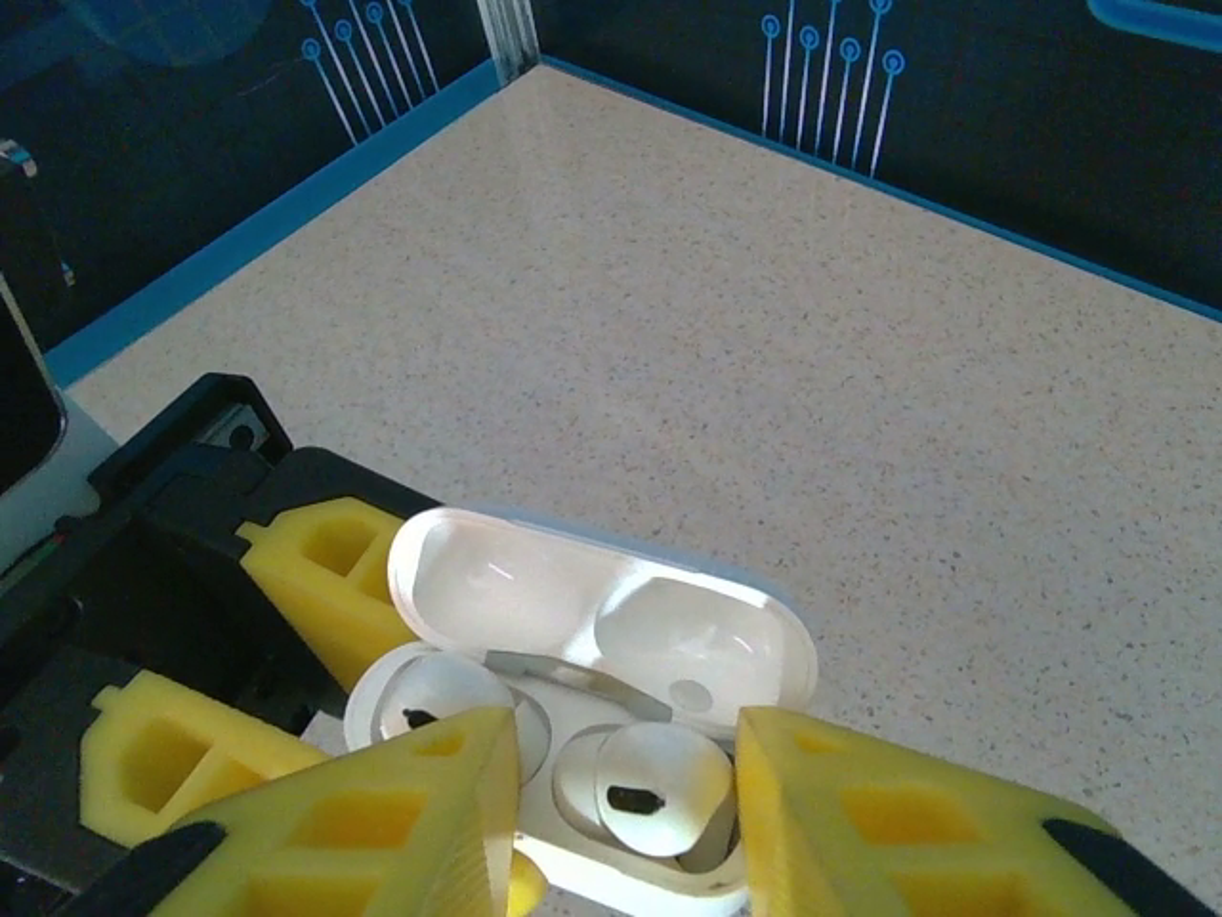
How far back from the lens is the white charging case? Answer: Its depth is about 98 millimetres.
How much does the white earbud located at <646, 788> measure along its longest side? Answer: About 22 millimetres, I think.
I'd like to know the width of the white earbud located at <646, 788>. Answer: About 15 millimetres.
Estimate depth: the white earbud located at <646, 788>. Answer: Estimated at 87 millimetres.
